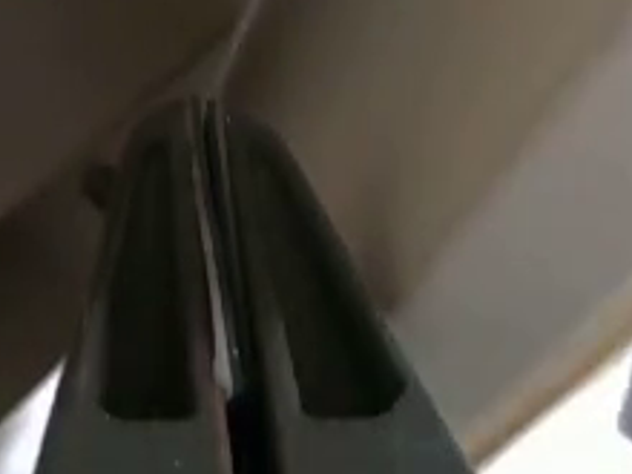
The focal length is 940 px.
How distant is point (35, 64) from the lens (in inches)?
16.41

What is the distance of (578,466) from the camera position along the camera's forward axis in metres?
0.945

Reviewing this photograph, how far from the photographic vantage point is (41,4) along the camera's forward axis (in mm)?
451

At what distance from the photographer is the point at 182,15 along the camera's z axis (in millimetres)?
485

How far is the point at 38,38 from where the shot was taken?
43.2 centimetres

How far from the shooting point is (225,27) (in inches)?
19.21
